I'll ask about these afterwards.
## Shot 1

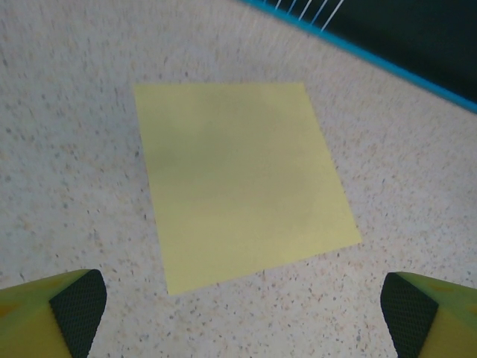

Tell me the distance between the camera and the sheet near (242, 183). Around 278 millimeters.
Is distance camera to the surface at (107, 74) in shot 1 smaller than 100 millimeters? No
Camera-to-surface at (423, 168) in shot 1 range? It's roughly 364 millimeters from the lens.
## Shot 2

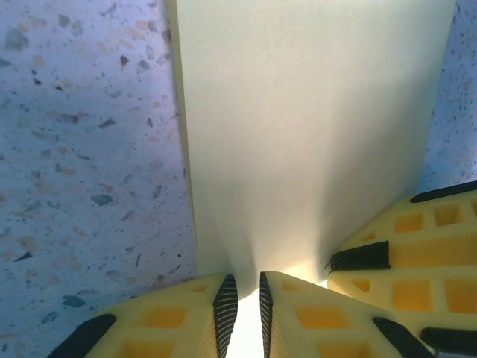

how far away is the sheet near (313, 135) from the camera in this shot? It's about 91 millimeters away.
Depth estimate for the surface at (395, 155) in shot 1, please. Its depth is about 356 millimeters.
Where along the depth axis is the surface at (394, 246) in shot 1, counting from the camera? Roughly 306 millimeters from the viewpoint.
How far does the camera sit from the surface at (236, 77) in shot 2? Depth: 75 millimeters.
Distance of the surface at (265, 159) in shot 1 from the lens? Estimated at 296 millimeters.
